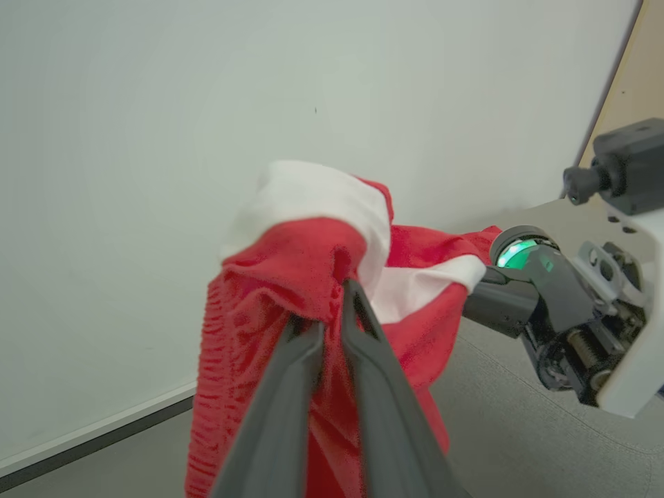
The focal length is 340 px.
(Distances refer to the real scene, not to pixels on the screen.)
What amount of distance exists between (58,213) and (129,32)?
9.63 inches

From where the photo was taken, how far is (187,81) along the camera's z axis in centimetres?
46.0

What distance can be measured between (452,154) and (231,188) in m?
0.62

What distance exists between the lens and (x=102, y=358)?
1.747 ft

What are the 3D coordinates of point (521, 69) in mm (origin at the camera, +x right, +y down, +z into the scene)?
(519, -491, 935)

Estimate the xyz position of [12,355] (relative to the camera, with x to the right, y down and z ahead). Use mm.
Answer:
(-459, 152, 444)

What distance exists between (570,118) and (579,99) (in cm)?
7.1

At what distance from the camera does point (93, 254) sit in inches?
18.37

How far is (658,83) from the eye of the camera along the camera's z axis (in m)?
1.14

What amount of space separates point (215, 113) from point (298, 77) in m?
0.15

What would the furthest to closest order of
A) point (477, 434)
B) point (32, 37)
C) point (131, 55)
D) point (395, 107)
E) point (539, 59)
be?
1. point (539, 59)
2. point (395, 107)
3. point (477, 434)
4. point (131, 55)
5. point (32, 37)

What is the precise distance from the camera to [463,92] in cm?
82.5

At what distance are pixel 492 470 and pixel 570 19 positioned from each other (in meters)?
1.21

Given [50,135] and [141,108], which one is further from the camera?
[141,108]

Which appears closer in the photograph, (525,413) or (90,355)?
(525,413)

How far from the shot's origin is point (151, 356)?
0.59 metres

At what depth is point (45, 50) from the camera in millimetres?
357

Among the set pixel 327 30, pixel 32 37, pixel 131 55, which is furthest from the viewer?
pixel 327 30

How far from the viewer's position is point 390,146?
2.474 ft

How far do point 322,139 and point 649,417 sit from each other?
25.00 inches

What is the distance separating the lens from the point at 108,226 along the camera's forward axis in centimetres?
46.7

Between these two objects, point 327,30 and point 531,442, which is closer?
point 531,442

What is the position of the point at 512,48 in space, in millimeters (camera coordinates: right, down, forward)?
(455, -507, 864)
